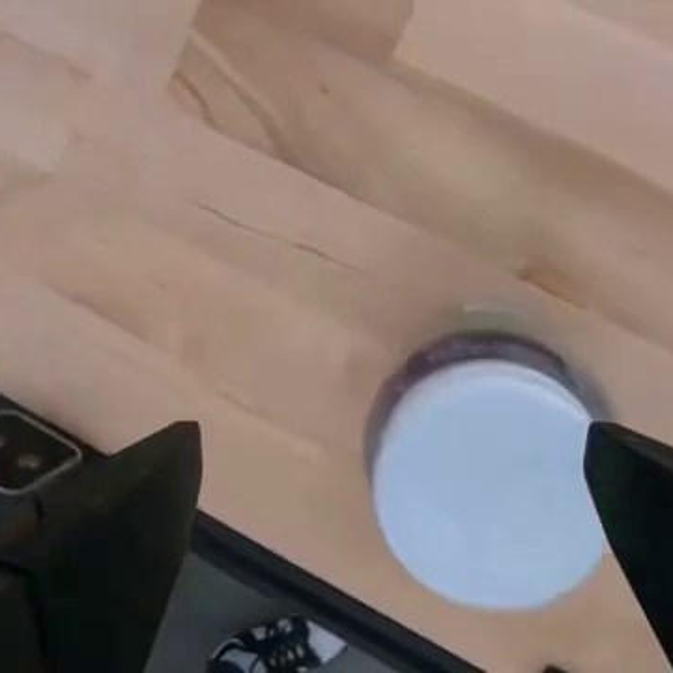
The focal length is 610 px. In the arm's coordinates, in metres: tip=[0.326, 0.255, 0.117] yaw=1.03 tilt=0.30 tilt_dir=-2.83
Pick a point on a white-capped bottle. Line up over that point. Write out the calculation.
White-capped bottle: pixel (483, 477)
Spot straight below the gripper: (413, 413)
Offset right in the image ≈ 0.015 m
Offset up in the image ≈ -0.012 m
Image right, in the arm's axes = (cos(yaw), sin(yaw)) = (cos(1.03), sin(1.03)) = (0.515, 0.857)
Image up, in the arm's axes = (-sin(yaw), cos(yaw)) = (-0.857, 0.515)
Move = offset right * image right + offset up * image up = 0.015 * (0.515, 0.857) + (-0.012) * (-0.857, 0.515) = (0.018, 0.007) m
Goal = tip + move = (0.326, 0.255) + (0.018, 0.007) = (0.344, 0.262) m
Distance to move = sqrt(0.018^2 + 0.007^2) = 0.019 m
Lined up already (within 0.02 m)? 0.019 < 0.02, so yes
